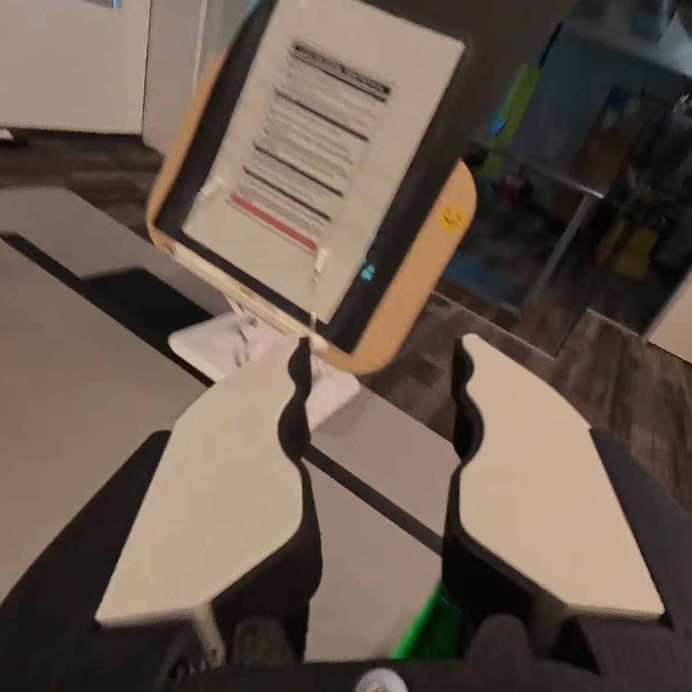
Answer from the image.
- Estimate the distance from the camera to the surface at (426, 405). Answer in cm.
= 196
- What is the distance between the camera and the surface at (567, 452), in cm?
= 8
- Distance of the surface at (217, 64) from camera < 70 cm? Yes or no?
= yes
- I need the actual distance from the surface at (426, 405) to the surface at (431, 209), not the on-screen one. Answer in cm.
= 158
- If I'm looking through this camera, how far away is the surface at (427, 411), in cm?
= 193
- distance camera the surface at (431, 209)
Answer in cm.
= 45
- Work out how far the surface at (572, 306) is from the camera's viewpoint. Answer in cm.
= 356
